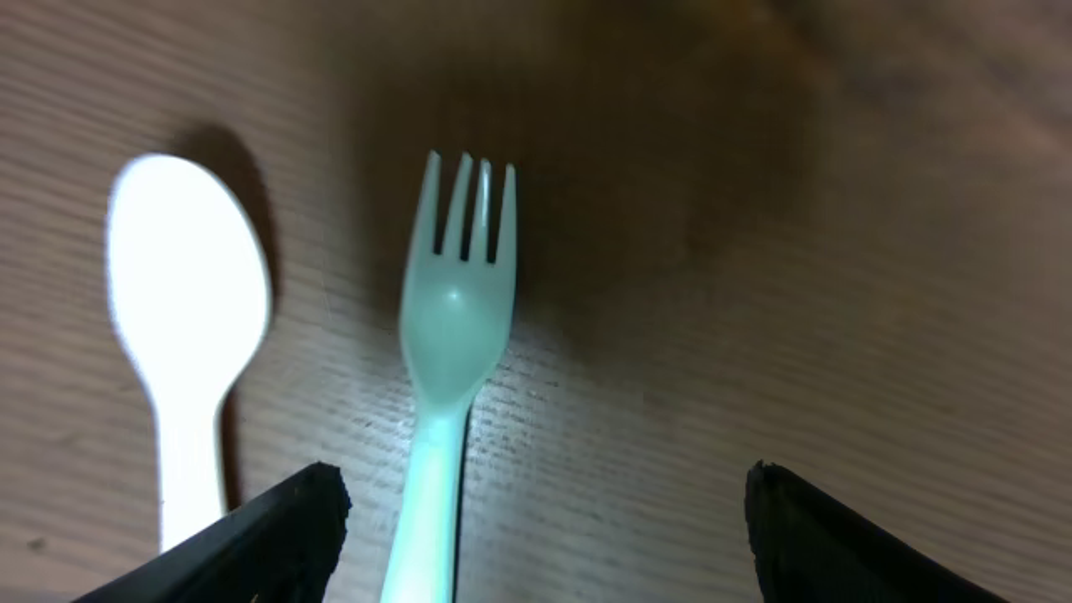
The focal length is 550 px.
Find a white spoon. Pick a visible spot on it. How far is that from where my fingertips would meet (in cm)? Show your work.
Where the fingertips would meet: pixel (535, 494), depth: about 9.5 cm
White spoon: pixel (188, 270), depth: about 12.1 cm
Forward = object depth - fingertip depth = 12.1 - 9.5 = 2.6 cm
Right of the fingertips: about -7.8 cm
Down from the fingertips: about -4.1 cm
Straight-line distance = sqrt(forward^2 + right^2 + down^2) = sqrt(2.6^2 + (-7.8)^2 + (-4.1)^2) = 9.2 cm
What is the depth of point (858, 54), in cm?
11.9
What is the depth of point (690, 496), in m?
0.146
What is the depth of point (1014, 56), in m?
0.121
